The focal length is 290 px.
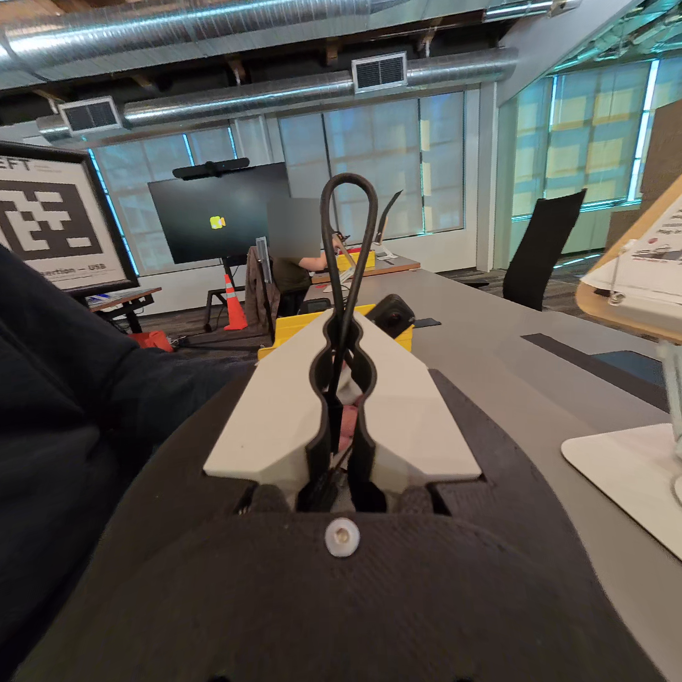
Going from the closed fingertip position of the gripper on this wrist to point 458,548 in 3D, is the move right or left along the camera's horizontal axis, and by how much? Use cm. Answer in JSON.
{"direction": "right", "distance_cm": 1.9}

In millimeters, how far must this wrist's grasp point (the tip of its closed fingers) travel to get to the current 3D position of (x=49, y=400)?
330

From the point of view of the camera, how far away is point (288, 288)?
2.324 metres

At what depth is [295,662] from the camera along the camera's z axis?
0.037 meters

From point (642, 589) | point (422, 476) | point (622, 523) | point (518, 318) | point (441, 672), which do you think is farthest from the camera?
point (518, 318)

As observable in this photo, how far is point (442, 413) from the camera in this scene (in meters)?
0.078

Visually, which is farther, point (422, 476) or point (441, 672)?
point (422, 476)

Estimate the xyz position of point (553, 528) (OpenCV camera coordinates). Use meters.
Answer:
(0.041, 0.036, 0.055)

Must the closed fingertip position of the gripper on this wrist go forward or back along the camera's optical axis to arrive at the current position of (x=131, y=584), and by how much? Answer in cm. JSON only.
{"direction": "back", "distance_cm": 10.9}

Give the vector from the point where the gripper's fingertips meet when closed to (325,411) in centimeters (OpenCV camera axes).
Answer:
(-0.5, 3.4, -7.4)

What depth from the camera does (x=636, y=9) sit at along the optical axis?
2.964m

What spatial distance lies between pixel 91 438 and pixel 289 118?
18.117 ft

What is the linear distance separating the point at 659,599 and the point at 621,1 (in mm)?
4446

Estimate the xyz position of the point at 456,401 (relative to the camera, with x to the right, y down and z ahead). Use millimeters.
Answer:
(33, 17, 82)

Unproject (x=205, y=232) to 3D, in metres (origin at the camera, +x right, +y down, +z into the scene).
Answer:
(-1.700, -1.365, 3.599)

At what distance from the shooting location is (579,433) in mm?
354

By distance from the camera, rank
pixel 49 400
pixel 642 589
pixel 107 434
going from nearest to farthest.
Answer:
pixel 642 589 → pixel 49 400 → pixel 107 434

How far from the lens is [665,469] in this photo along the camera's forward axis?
0.289 m

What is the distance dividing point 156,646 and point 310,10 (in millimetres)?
3737

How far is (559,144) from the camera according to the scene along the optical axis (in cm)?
443.4

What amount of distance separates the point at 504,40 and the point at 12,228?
228.37 inches

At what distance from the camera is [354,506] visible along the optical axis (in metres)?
0.302

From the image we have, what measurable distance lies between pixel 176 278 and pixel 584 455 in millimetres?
5662

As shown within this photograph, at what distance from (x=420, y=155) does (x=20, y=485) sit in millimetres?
5772

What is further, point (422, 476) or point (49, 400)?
point (49, 400)

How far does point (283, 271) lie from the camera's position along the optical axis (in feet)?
7.451

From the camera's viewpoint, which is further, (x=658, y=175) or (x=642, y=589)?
(x=658, y=175)
